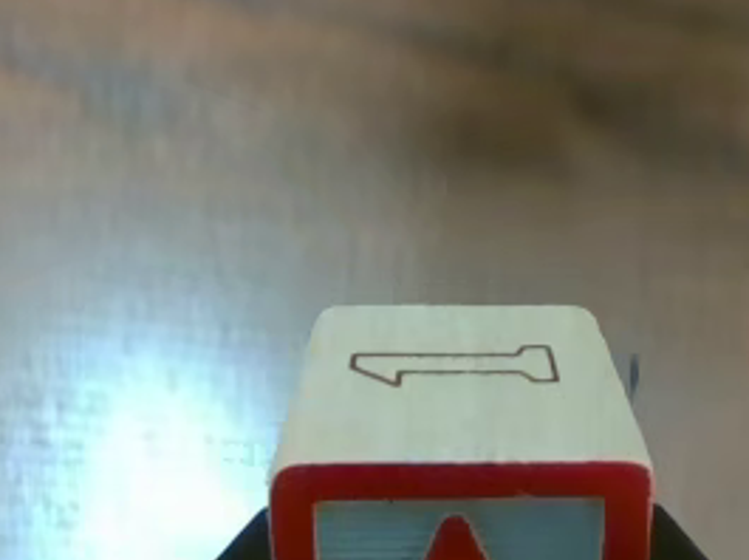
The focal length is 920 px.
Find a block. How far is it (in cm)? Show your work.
Pixel: (462, 473)
Edges: (269, 521), (648, 521)
Apparent span = 648 − 269 = 379 px
Physical span ≈ 3.0 cm
Depth = focal length × physical span / apparent span = 920 × 3.0 / 379 = 7.3 cm
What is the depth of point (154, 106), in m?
0.146
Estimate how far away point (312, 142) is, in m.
0.147
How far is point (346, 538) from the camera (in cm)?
7.3
